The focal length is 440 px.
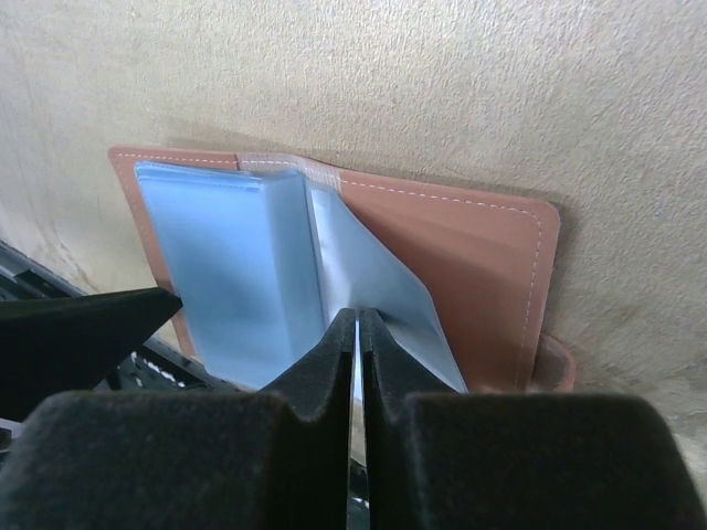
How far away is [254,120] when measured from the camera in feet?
0.459

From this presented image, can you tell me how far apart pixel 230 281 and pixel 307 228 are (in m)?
0.036

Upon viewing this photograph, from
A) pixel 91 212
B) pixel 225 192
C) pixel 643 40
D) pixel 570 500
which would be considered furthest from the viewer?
pixel 91 212

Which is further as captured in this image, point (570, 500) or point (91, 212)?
point (91, 212)

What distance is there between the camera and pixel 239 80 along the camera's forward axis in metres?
0.135

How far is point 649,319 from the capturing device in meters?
0.102

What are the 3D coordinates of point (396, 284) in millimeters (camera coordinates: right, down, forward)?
(11, 4, 134)

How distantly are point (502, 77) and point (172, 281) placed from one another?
14.2 centimetres

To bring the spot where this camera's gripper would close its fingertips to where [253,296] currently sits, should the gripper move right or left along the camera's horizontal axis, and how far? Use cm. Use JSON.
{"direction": "left", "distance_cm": 3.7}

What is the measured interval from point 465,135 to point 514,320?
52mm

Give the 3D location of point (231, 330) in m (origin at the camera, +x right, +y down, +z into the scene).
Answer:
(-0.051, 0.024, 0.171)

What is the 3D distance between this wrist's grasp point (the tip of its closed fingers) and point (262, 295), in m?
0.034

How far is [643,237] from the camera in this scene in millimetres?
94

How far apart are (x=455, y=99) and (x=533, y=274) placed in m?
0.047

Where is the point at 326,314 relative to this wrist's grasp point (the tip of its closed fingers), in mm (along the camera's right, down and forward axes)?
(-12, 0, 13)

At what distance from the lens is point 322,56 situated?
115 mm

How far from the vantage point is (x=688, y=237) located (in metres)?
0.090

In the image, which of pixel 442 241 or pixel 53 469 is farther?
pixel 442 241

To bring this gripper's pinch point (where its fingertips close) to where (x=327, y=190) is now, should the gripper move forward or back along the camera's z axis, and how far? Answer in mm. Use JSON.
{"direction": "back", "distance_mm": 19}

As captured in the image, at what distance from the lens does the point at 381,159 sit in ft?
0.398

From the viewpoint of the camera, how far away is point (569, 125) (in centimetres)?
9.2

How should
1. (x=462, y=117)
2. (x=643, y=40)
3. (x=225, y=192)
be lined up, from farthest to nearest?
(x=225, y=192), (x=462, y=117), (x=643, y=40)

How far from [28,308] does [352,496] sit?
17.2 cm

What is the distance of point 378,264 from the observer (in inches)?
5.28

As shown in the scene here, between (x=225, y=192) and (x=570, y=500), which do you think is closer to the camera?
(x=570, y=500)

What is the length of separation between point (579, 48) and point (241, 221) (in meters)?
0.102

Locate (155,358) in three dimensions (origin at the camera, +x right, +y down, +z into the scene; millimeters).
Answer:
(-140, 60, 294)
